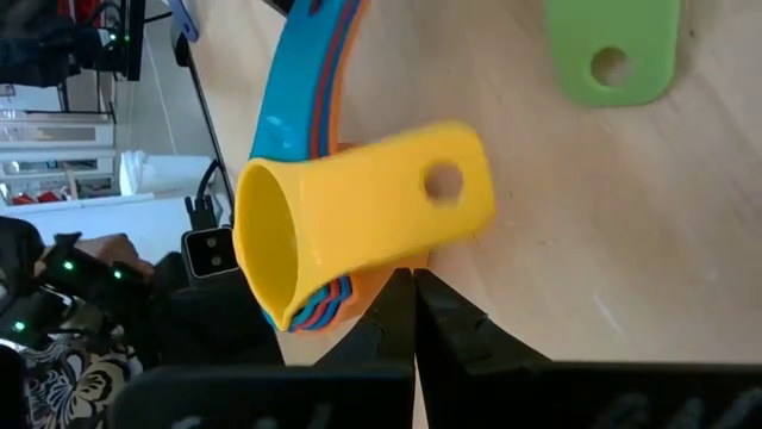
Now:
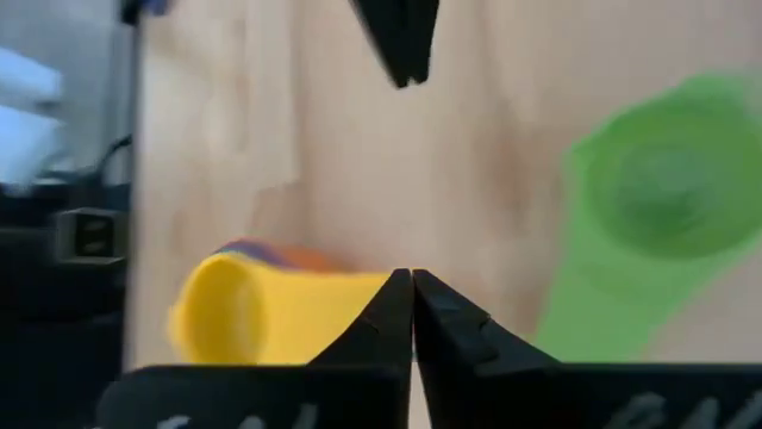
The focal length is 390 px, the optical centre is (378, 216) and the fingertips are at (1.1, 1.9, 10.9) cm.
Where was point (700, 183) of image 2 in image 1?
out of view
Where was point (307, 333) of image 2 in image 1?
[346, 225]
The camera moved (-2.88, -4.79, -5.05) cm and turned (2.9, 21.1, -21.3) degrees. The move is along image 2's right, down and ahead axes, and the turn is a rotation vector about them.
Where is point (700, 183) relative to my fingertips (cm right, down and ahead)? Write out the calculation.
Same point in image 1: out of view, so can't triangulate
Depth by eye ≈ 15.4 cm
Right of the camera ≈ 12.9 cm
Down from the camera ≈ -1.3 cm
Offset = (right, down, depth) - fingertips = (12.9, -1.3, 15.4) - (1.1, 1.9, 10.9) = (11.8, -3.2, 4.5) cm
Would the fingertips close on that exact spot? no
